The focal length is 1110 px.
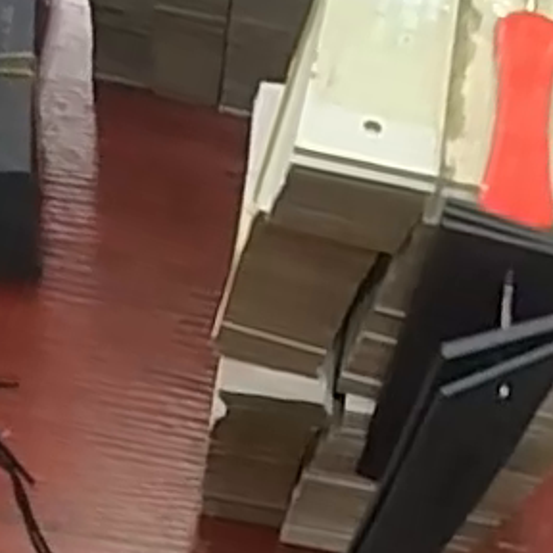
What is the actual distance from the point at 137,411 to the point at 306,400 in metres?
0.14

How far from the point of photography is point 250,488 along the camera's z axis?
38.0 cm

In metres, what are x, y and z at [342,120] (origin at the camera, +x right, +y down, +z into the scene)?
(0.015, -0.035, 0.251)

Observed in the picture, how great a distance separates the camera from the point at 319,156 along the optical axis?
0.25m

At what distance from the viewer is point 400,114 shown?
25.5 cm

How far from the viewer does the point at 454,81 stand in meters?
0.26

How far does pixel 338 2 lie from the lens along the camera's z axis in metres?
0.28

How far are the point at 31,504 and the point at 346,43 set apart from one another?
0.23 m

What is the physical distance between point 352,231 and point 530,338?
64mm

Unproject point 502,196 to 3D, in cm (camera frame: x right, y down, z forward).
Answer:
(4.8, -1.7, 24.1)

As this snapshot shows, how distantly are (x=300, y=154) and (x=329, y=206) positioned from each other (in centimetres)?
1.7

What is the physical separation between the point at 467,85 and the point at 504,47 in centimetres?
1.4

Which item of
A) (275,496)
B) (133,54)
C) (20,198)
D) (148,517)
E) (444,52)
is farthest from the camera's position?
(133,54)

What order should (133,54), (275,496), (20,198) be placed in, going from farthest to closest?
(133,54), (20,198), (275,496)

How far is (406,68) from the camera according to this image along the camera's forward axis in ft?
0.87

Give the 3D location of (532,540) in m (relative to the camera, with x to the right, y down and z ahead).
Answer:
(0.097, 0.101, 0.431)

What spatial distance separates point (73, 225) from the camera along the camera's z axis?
1.641 feet

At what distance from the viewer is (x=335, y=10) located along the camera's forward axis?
27.3cm

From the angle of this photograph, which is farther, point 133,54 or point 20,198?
point 133,54

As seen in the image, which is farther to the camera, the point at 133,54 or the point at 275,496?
the point at 133,54

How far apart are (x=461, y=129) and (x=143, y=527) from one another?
225 mm

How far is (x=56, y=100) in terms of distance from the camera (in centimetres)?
53.3
